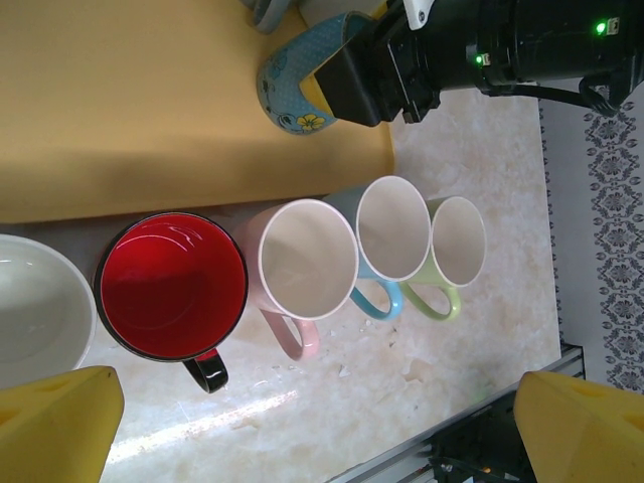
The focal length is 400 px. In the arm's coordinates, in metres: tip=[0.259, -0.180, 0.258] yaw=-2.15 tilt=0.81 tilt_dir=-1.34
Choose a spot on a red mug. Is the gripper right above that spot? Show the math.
Red mug: at (171, 287)
Where the gripper would land: (124, 317)
Error right in the image ≈ 0.031 m
Error up in the image ≈ 0.022 m
Image right, in the arm's axes = (cos(yaw), sin(yaw)) = (cos(-2.15), sin(-2.15)) = (-0.547, -0.837)
Image up, in the arm's axes = (-sin(yaw), cos(yaw)) = (0.837, -0.547)
Move = error right * image right + error up * image up = 0.031 * (-0.547, -0.837) + 0.022 * (0.837, -0.547) = (0.001, -0.038) m
Target = tip + move = (0.259, -0.180) + (0.001, -0.038) = (0.260, -0.218) m
Distance to move = sqrt(0.001^2 + (-0.038)^2) = 0.038 m
Lined up (within 0.02 m)? 0.038 >= 0.02, so no
